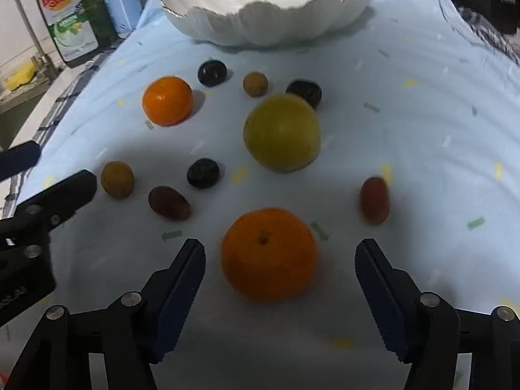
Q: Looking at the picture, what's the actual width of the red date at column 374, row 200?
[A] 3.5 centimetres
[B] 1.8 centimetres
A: [B] 1.8 centimetres
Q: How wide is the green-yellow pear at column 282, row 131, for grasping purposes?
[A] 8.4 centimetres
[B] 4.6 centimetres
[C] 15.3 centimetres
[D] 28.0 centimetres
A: [B] 4.6 centimetres
